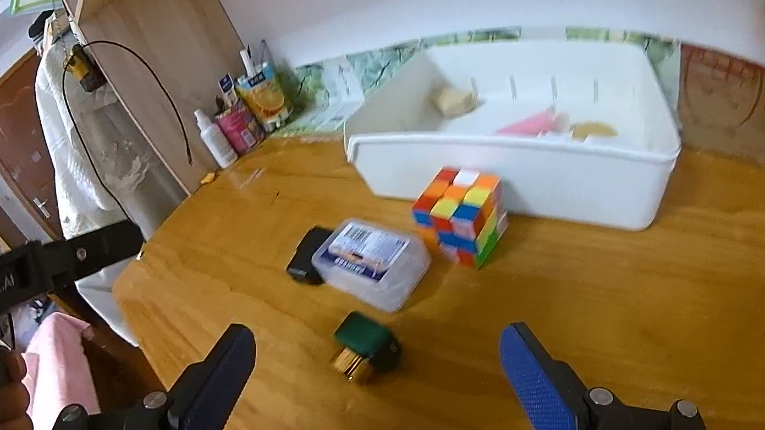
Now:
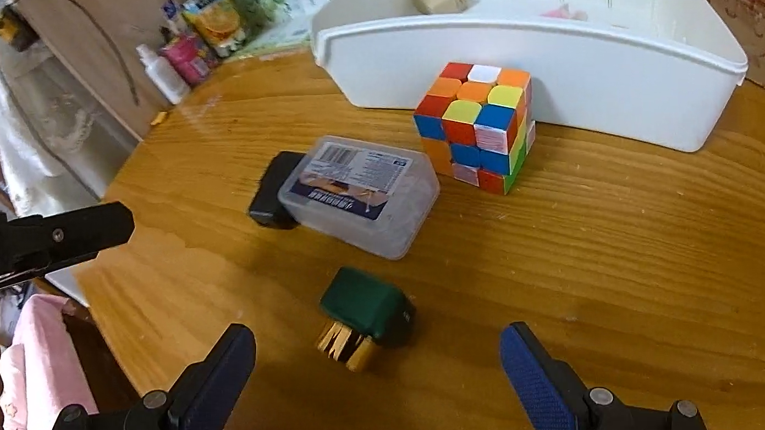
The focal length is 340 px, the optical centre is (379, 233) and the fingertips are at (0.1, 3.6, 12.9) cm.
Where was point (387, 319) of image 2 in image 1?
[379, 347]
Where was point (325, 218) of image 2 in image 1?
[344, 278]
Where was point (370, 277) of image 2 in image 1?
[371, 319]
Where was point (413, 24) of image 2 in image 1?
[416, 139]
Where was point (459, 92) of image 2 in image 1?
[445, 192]
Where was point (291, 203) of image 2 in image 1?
[320, 266]
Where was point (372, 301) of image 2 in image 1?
[370, 334]
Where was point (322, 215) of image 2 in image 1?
[342, 277]
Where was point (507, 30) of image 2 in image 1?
[480, 146]
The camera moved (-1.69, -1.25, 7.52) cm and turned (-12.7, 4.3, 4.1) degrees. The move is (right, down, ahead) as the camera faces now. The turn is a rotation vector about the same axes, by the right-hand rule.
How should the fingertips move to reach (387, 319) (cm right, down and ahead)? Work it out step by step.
In image 1: (379, 347)
Lens distortion: small
Without the rotation = (379, 347) rotated by (12.7, -4.3, -4.1) degrees = (359, 269)
Parallax in y = 269 - 319 = -50 px
Pixels from centre = 269 - 233 = 36 px
Depth = (focal length * move down - pixels from centre * move ahead) / parallax = (340 * (-1.25) - 36 * 7.52) / (-50) = (-425 - 270.72) / (-50) = -695.72 / (-50) = 13.9 cm
Right of the camera = (x - centre x) * depth / focal length = (387 - 379) * 13.9 / 340 = 0.3 cm
Down from the camera = (y - centre y) * depth / focal length = (319 - 233) * 13.9 / 340 = 3.5 cm
Offset = (right, down, depth) - fingertips = (0.3, 3.5, 13.9) - (0.1, 3.6, 12.9) = (0.2, -0.1, 1.0) cm
Between the fingers? maybe
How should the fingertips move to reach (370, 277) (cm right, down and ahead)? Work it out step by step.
In image 1: (371, 319)
Lens distortion: too large to triangulate
Depth: about 15.7 cm
Right of the camera = (x - centre x) * depth / focal length = (370 - 379) * 15.7 / 340 = -0.4 cm
Down from the camera = (y - centre y) * depth / focal length = (277 - 233) * 15.7 / 340 = 2.0 cm
Offset = (right, down, depth) - fingertips = (-0.4, 2.0, 15.7) - (0.1, 3.6, 12.9) = (-0.5, -1.6, 2.8) cm
Between the fingers? no
